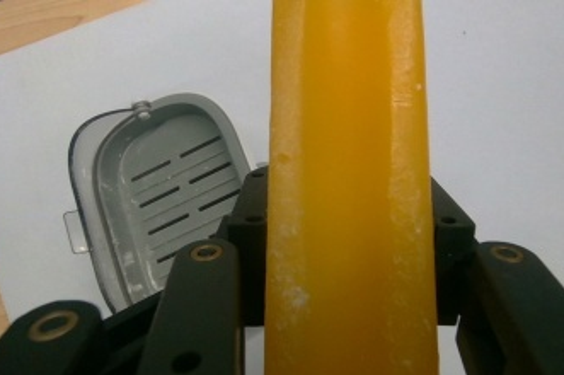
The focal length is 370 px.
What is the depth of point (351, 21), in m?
0.08
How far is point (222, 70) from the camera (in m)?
0.26
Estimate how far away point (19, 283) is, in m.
0.21
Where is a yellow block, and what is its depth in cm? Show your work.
Pixel: (350, 319)
Edges: (270, 204), (430, 204)
Size in pixels = 430 − 270 = 160 px
Real size ≈ 3.3 cm
Distance from the camera = focal length × real size ÷ size in pixels = 370 × 3.3 ÷ 160 = 7.6 cm
